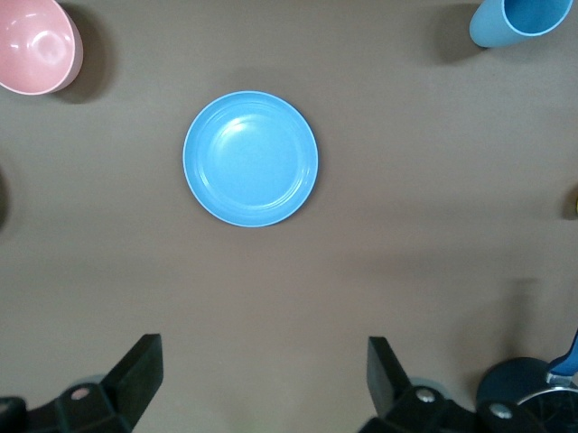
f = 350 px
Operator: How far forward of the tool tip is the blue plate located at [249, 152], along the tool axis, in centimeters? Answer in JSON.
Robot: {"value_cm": 37.9}
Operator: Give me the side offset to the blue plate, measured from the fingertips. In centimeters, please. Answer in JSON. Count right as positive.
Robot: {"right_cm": -4.8}
